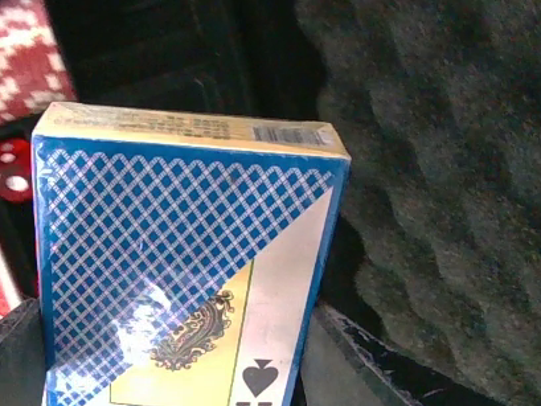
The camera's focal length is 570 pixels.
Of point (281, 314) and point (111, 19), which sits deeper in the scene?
point (111, 19)
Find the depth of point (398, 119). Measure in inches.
7.4 in
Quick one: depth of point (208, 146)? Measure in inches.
4.4 in
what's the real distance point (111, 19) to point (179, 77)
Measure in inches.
1.5 in
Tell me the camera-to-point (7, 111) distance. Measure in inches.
7.4 in
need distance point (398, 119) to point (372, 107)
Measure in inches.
0.4 in
